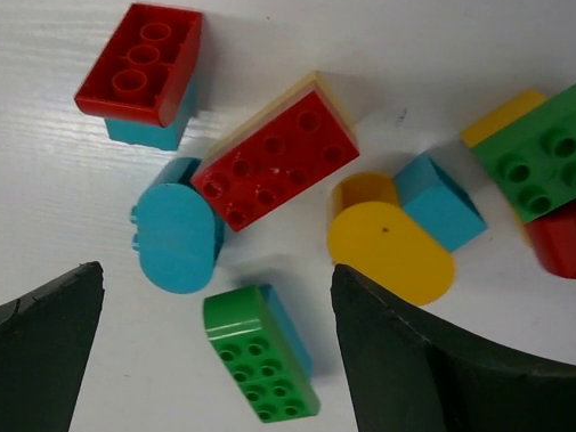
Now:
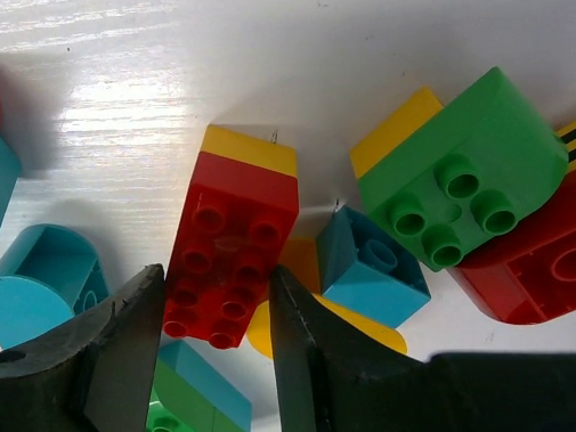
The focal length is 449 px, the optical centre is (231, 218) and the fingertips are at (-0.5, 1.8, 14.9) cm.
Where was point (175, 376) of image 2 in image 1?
[266, 306]
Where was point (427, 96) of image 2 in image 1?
[532, 93]
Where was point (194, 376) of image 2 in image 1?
[276, 312]
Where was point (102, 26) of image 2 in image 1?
[300, 4]
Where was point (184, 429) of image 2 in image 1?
[271, 352]
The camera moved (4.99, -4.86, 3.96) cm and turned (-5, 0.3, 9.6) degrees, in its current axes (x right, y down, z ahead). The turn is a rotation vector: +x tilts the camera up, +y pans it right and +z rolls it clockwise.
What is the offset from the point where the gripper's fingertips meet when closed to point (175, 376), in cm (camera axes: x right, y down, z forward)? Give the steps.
Match in image 1: (266, 306)
Lens distortion: small
With the camera's turn undone = (266, 306) rotated by (5, -0.3, -9.6) degrees = (274, 259)
Parallax in y = 259 − 376 = -117 px
Pixels from centre = 259 − 218 = 41 px
Depth = (focal length × move down − pixels from centre × move ahead) / parallax = (449 × (-4.86) − 41 × 3.96) / (-117) = (-2182.14 − 162.36) / (-117) = -2344.5 / (-117) = 20.0 cm
Right of the camera = (x − centre x) × depth / focal length = (175 − 231) × 20.0 / 449 = -2.5 cm
Down from the camera = (y − centre y) × depth / focal length = (376 − 218) × 20.0 / 449 = 7.0 cm
From the fingertips = (right, down, depth) − fingertips = (-2.5, 7.0, 20.0) − (-0.5, 1.8, 14.9) = (-2.0, 5.2, 5.1) cm
Between the fingers? no
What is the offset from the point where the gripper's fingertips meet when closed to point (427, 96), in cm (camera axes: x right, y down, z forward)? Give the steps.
Match in image 1: (532, 93)
Lens distortion: small
With the camera's turn undone = (532, 93) rotated by (5, -0.3, -9.6) degrees = (510, 0)
Parallax in y = 0 − 96 = -96 px
Pixels from centre = 0 − 218 = -218 px
Depth = (focal length × move down − pixels from centre × move ahead) / parallax = (449 × (-4.86) − (-218) × 3.96) / (-96) = (-2182.14 − (-863.28)) / (-96) = -1318.86 / (-96) = 13.7 cm
Right of the camera = (x − centre x) × depth / focal length = (427 − 231) × 13.7 / 449 = 6.0 cm
Down from the camera = (y − centre y) × depth / focal length = (96 − 218) × 13.7 / 449 = -3.7 cm
From the fingertips = (right, down, depth) − fingertips = (6.0, -3.7, 13.7) − (-0.5, 1.8, 14.9) = (6.5, -5.5, -1.2) cm
Between the fingers? no
